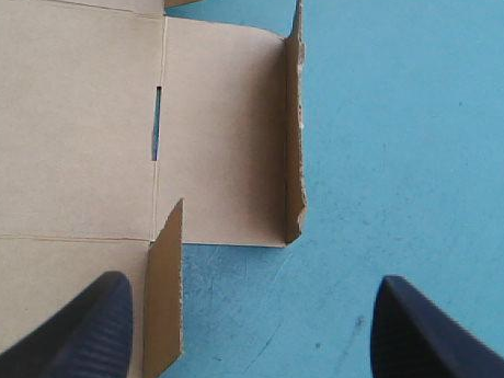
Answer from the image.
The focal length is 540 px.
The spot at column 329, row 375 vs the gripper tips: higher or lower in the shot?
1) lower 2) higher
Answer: 1
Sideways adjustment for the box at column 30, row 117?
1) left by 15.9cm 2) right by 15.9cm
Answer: 1
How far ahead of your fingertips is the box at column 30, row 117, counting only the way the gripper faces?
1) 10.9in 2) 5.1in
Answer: 1
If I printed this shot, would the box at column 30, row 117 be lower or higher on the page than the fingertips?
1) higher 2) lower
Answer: 1
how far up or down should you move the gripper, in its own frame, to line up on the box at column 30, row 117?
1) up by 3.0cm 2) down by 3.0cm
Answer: 2
